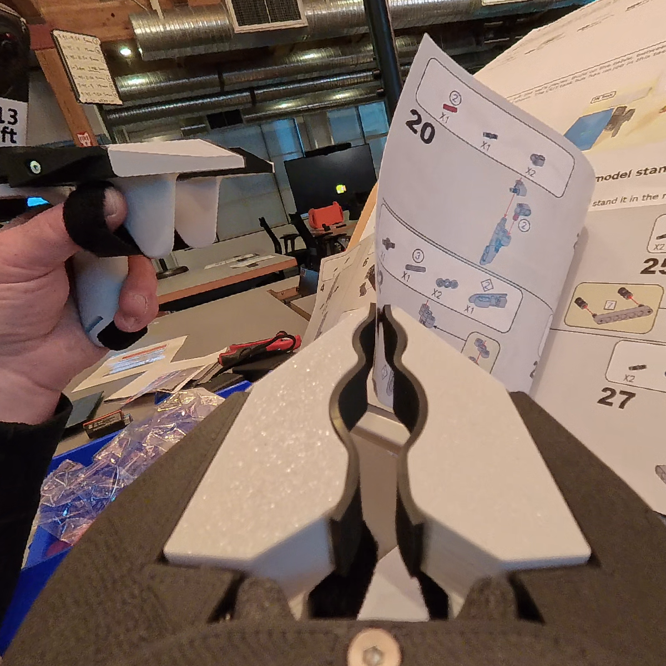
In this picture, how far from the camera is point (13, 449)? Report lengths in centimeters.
27.7 centimeters.

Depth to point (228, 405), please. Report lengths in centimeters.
9.3 centimeters.

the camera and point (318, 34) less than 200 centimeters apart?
Nope.

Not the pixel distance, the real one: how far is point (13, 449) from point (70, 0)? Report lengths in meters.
5.650 meters.

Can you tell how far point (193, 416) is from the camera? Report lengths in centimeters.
49.6 centimeters.

